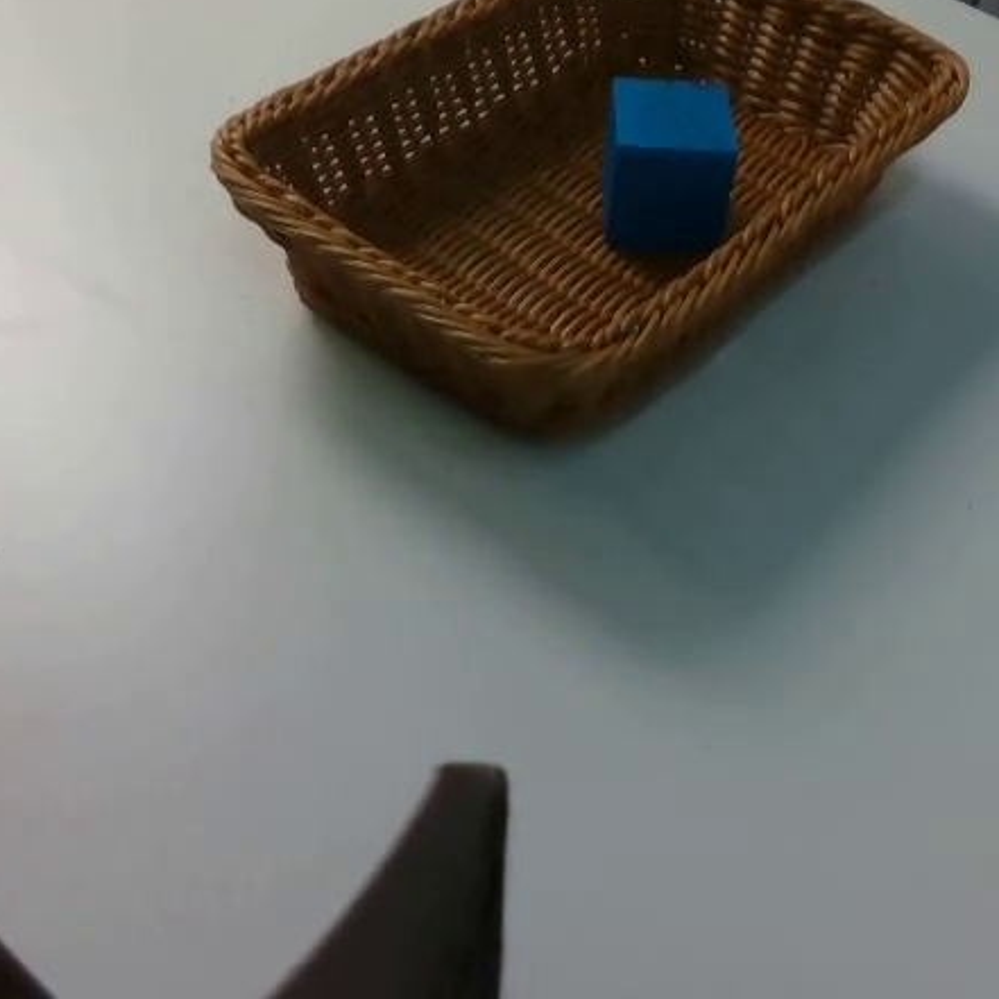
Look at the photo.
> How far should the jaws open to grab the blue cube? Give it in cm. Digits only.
5
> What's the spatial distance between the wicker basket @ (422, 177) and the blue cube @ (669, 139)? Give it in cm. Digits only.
12
